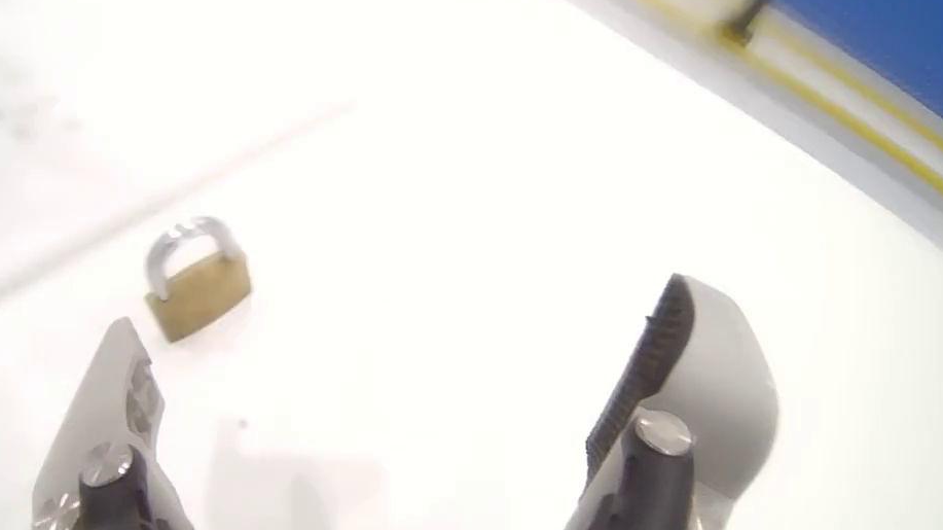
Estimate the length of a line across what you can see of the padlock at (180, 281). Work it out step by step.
True size ≈ 4.4 cm
Endpoints: (147, 301), (240, 246)
Apparent size = √((240 - 147)² + (301 - 246)²) = 108 px
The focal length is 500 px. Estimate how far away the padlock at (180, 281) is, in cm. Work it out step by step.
Depth = focal length · true size / apparent size = 500 · 4.4 / 108 = 20.4 cm
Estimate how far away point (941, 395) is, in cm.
28.3
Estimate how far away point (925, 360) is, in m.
0.29
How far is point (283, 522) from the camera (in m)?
0.20
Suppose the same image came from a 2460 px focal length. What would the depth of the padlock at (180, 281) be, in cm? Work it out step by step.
Depth = focal length · true size / apparent size = 2460 · 4.4 / 108 = 100.2 cm
